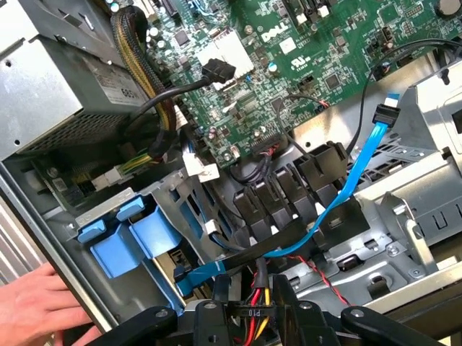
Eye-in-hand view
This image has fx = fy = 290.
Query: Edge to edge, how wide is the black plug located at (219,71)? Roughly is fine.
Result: roughly 1 inch
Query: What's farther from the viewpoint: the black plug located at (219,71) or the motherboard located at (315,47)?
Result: the motherboard
